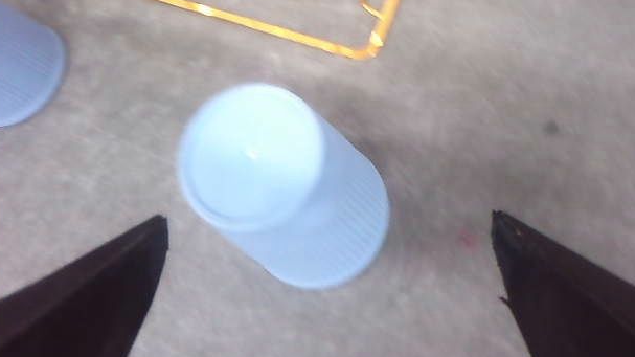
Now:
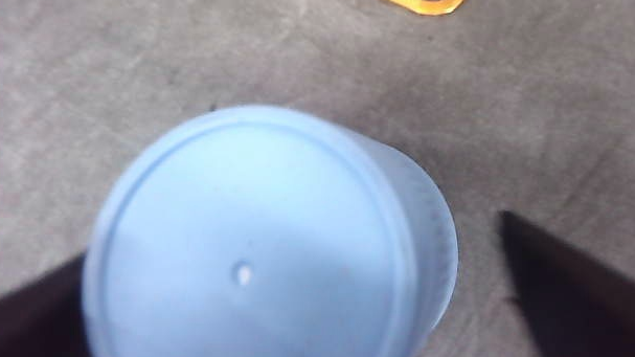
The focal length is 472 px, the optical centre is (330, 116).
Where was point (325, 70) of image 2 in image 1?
hidden
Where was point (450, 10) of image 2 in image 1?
[372, 55]
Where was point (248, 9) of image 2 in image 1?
[242, 67]
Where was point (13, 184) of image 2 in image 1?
[88, 199]
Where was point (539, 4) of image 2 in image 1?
[424, 45]
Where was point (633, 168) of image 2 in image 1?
[489, 136]
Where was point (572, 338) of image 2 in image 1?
on the gripper
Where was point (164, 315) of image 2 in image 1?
[218, 179]
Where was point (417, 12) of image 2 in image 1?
[352, 57]
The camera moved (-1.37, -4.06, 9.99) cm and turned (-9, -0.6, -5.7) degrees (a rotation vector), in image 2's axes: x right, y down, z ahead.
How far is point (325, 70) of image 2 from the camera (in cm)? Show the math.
In image 1: hidden, so can't triangulate
Estimated depth ≈ 19.8 cm
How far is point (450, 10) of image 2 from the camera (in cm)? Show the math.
In image 1: (372, 55)
Lens distortion: small
Without the rotation = (372, 55) rotated by (9, 0.6, 5.7) degrees = (388, -18)
Shift in x = 388 - 450 = -62 px
Pixels from centre = 388 - 330 = 58 px
Depth = (focal length × move right - pixels from centre × move ahead) / shift = (472 × (-1.37) - 58 × 9.99) / (-62) = (-646.64 - 579.42) / (-62) = -1226.06 / (-62) = 19.8 cm
